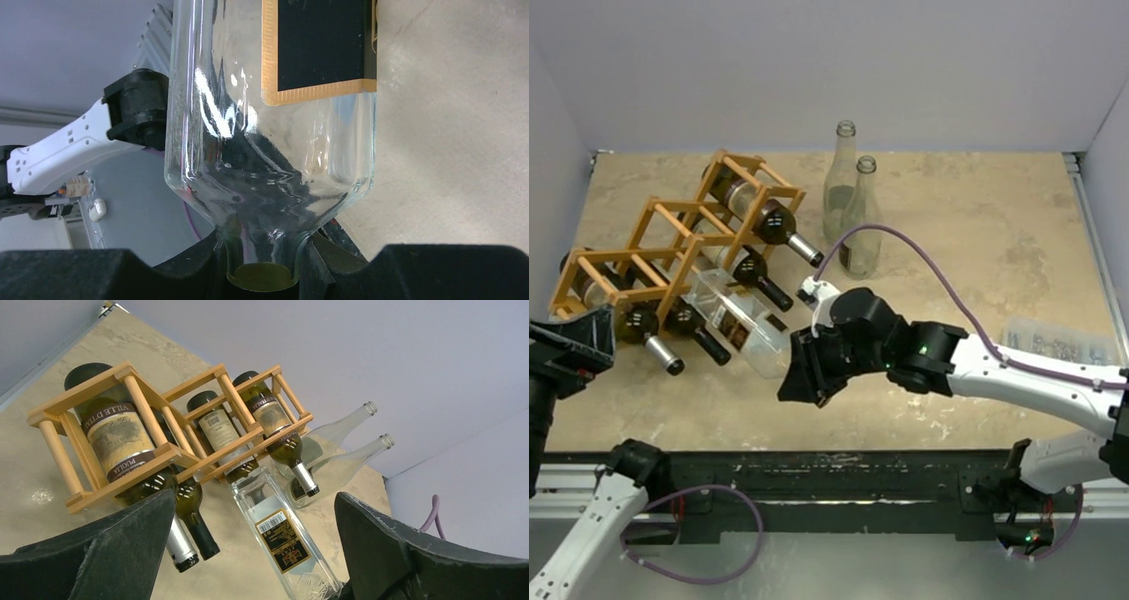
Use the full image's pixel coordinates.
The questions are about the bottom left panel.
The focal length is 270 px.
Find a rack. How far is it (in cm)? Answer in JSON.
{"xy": [143, 410], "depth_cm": 30.3}
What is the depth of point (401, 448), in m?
1.045
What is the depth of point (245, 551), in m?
0.564
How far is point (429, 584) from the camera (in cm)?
6.4
